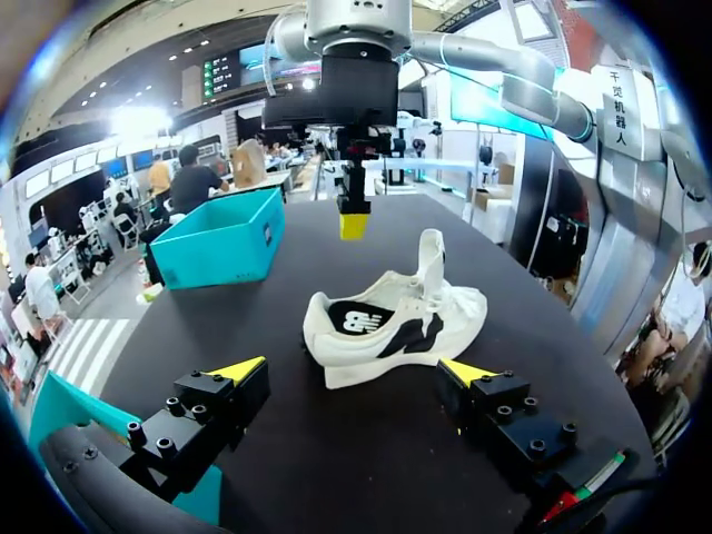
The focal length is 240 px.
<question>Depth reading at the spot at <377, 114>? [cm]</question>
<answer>The distance from the camera to the spot at <377, 114> is 15.2 centimeters.</answer>
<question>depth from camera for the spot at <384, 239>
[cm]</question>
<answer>The depth of the spot at <384, 239> is 66.0 centimeters.</answer>
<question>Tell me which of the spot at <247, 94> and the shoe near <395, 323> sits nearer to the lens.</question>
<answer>Of the spot at <247, 94> and the shoe near <395, 323>, nearest the camera position is the shoe near <395, 323>.</answer>
